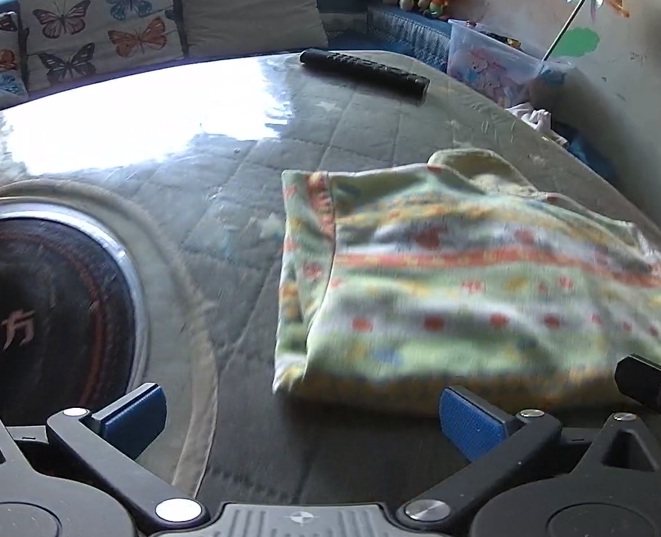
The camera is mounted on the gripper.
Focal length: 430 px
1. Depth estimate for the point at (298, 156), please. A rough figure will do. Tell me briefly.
Relative to the camera, the point at (298, 156) sits at a depth of 33 centimetres.
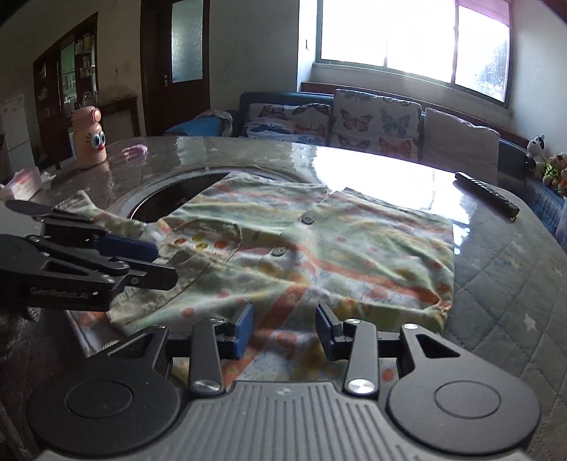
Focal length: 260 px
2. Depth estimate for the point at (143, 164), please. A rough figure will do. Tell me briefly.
Relative to the camera, the point at (143, 164) sits at a depth of 48 centimetres.
